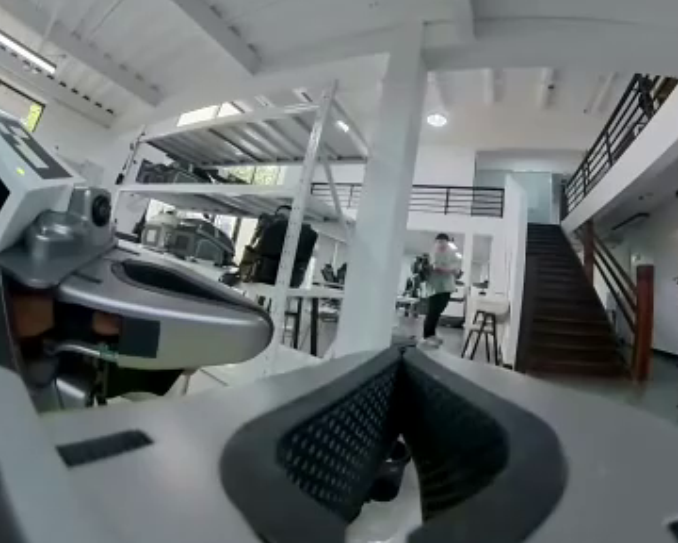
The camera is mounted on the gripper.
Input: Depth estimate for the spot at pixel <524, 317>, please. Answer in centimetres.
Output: 264
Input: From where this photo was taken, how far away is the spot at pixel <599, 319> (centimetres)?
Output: 280
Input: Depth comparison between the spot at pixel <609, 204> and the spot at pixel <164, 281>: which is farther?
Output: spot at pixel <609, 204>
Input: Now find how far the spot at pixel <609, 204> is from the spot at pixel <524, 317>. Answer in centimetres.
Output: 236
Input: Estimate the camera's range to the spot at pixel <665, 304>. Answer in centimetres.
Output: 253
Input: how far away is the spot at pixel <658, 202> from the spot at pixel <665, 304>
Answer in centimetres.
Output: 159
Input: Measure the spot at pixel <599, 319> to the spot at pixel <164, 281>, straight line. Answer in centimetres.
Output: 440
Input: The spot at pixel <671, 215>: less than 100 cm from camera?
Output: No
